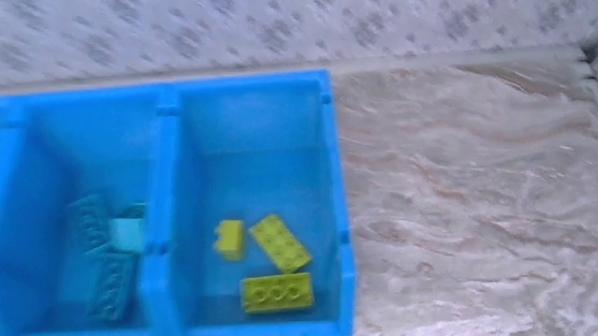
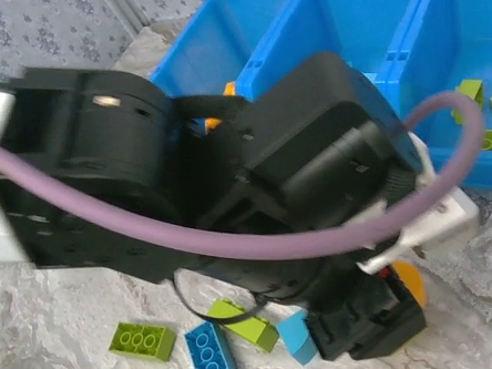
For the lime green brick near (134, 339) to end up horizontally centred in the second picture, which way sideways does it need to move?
right

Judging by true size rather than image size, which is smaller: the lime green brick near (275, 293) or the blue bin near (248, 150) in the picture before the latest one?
the lime green brick

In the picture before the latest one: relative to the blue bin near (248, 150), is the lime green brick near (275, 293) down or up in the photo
down

